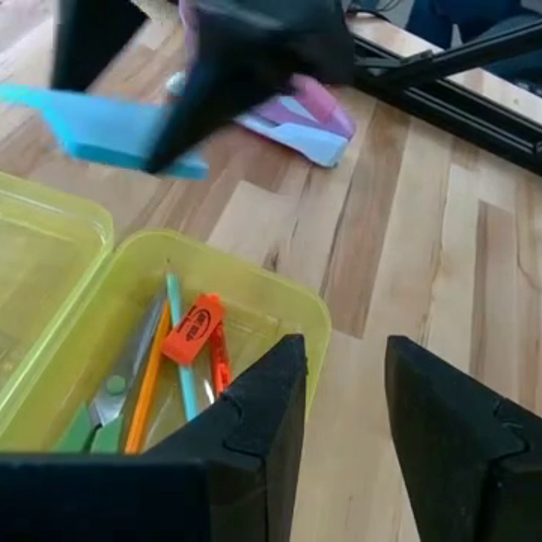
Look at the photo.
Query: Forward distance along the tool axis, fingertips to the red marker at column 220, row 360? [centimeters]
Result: around 17.0 centimeters
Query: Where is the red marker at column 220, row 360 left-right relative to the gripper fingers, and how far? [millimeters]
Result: left 66 millimeters
